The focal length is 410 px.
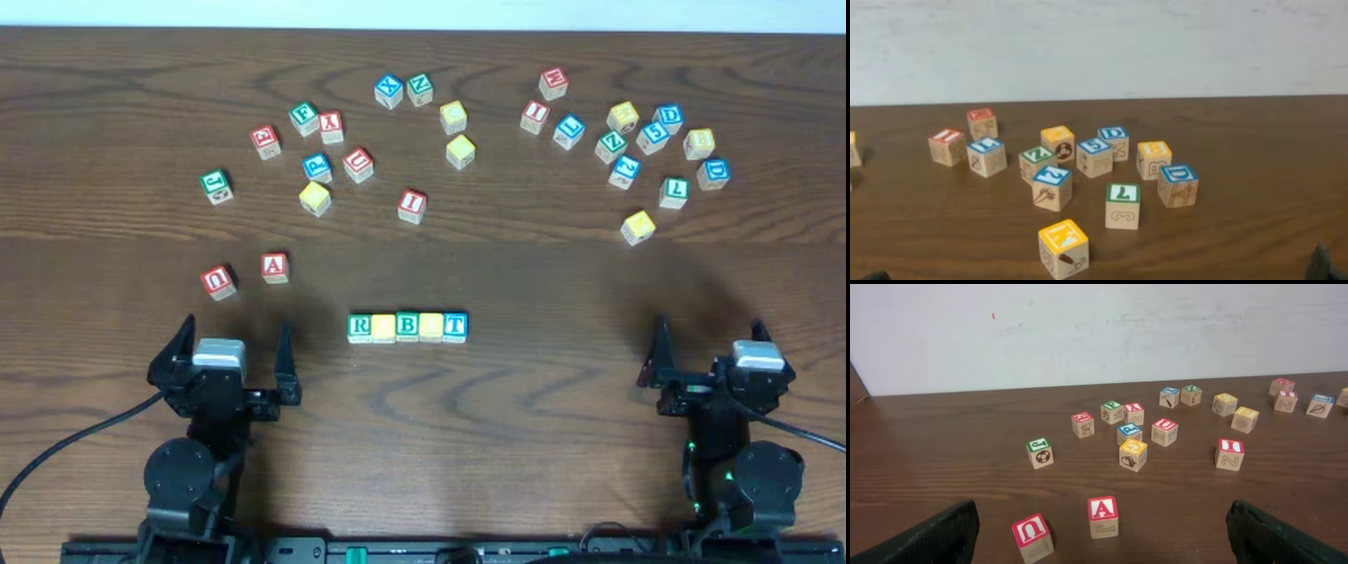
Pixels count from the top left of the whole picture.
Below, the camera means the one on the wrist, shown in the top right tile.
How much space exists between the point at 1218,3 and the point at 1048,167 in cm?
35.6

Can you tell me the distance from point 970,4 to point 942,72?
0.352ft

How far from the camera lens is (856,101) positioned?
1.955 ft

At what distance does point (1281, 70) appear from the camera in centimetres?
63.2

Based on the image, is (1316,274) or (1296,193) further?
(1296,193)

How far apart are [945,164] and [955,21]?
214mm

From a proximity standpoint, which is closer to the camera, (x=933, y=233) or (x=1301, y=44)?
(x=933, y=233)

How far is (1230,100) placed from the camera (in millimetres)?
623

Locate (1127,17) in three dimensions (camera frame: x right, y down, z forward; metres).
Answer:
(0.039, -0.170, 0.575)

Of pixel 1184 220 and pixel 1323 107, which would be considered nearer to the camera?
pixel 1184 220

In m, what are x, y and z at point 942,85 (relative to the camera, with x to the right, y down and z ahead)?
(-0.230, -0.080, 0.596)

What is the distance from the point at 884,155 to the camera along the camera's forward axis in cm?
48.3

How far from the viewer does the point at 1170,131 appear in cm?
53.2

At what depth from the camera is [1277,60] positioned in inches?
24.55

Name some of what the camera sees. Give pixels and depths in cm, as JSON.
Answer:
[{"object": "lone yellow cube", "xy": [1063, 248], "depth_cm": 29.9}]

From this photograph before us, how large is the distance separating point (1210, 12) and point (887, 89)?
0.479m

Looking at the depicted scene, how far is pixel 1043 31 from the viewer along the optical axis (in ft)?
1.879

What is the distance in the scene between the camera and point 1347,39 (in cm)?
61.8
